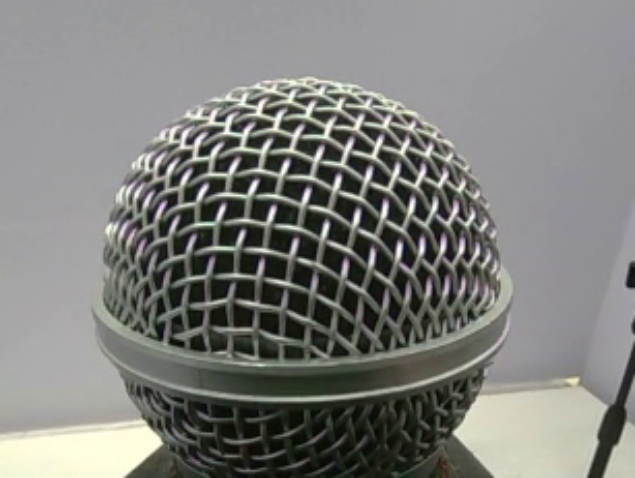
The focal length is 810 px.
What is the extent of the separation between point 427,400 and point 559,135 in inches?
41.98

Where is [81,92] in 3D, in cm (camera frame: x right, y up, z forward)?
(-23.1, 14.1, 83.0)

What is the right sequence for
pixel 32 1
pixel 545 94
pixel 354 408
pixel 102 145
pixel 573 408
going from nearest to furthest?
pixel 354 408, pixel 32 1, pixel 102 145, pixel 545 94, pixel 573 408

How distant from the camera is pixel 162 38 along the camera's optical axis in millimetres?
846

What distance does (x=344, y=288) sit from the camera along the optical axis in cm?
8.3

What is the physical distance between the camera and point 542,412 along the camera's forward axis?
1132 millimetres

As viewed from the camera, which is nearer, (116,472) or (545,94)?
(116,472)

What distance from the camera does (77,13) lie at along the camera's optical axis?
80.6cm

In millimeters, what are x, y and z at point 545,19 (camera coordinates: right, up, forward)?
(281, 267, 1026)

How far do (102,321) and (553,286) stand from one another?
116.2cm

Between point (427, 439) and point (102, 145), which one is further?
point (102, 145)

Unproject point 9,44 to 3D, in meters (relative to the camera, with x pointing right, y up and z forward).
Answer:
(-0.285, 0.177, 0.791)

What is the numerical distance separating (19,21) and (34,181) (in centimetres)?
15.1

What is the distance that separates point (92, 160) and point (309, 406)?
812 millimetres

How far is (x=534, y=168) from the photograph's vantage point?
3.606 ft

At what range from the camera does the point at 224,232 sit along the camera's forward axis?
8.5 cm

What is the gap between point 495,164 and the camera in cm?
107.2

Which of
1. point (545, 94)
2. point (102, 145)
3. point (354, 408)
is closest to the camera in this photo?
point (354, 408)

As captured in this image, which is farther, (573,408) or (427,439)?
(573,408)

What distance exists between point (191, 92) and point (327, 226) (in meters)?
0.815

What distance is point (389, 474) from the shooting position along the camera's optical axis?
9.6cm

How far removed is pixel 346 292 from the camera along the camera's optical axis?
8.4 centimetres
